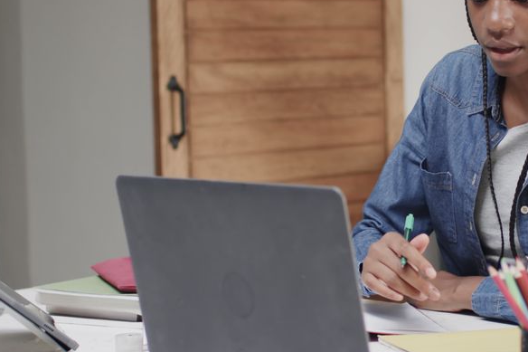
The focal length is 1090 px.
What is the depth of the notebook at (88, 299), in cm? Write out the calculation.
Edge pixels: (34, 292), (139, 301)
Real size ≈ 14.5 cm
Apparent size = √((139 − 34)² + (301 − 292)²) = 105 px
Depth = focal length × real size ÷ apparent size = 1090 × 14.5 ÷ 105 = 150.5 cm
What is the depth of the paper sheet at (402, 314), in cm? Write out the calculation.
Edge pixels: (363, 319), (444, 328)
Real size ≈ 10.3 cm
Apparent size = √((444 − 363)² + (328 − 319)²) = 81 px
Depth = focal length × real size ÷ apparent size = 1090 × 10.3 ÷ 81 = 138.6 cm
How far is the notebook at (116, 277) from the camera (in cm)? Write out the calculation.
Edge pixels: (91, 269), (133, 269)
Real size ≈ 6.2 cm
Apparent size = 133 − 91 = 42 px
Depth = focal length × real size ÷ apparent size = 1090 × 6.2 ÷ 42 = 160.9 cm
